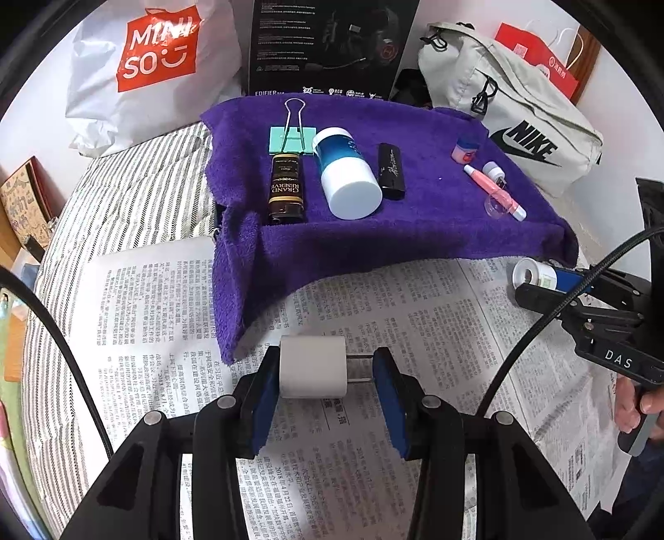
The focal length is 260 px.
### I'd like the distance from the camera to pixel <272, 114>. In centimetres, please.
21.6 centimetres

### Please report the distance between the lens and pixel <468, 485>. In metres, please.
0.095 metres

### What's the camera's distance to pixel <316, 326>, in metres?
0.137 metres

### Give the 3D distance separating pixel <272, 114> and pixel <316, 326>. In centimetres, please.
22.1 centimetres

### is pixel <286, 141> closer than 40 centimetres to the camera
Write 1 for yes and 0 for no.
1

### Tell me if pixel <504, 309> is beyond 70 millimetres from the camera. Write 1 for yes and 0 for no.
1

